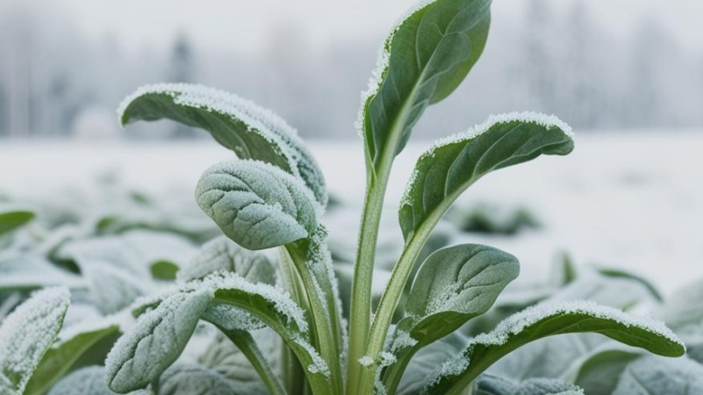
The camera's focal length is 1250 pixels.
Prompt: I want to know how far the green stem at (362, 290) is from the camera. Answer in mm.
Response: 371 millimetres

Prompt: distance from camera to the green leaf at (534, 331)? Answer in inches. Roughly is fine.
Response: 14 inches

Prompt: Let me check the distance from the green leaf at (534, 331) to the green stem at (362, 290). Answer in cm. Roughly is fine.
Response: 5 centimetres

